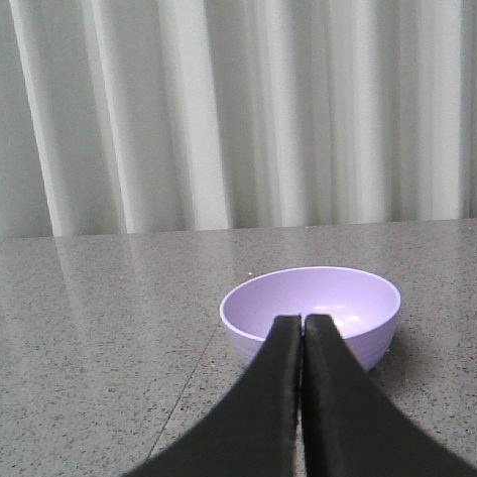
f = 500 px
Left/right offset of the bowl seen at (335, 304) with respect to the end effector, in centimetres? No need to be exact. Don't use digits.
three centimetres right
Give the along-axis distance from the fingertip plane to the bowl seen at (335, 304). Use centimetres. No need to be exact. Don't use digits.
twenty-seven centimetres
